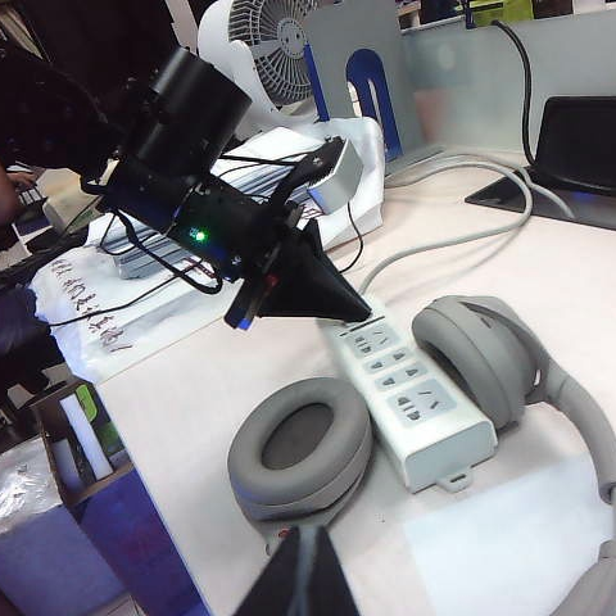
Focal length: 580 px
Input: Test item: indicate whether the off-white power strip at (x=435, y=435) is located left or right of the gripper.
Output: Right, that's it.
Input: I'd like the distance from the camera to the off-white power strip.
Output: 31.9 cm or so.
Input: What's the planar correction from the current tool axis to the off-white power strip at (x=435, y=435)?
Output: Move 4.6 cm right and 14.6 cm down.
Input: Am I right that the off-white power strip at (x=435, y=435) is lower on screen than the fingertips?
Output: No.
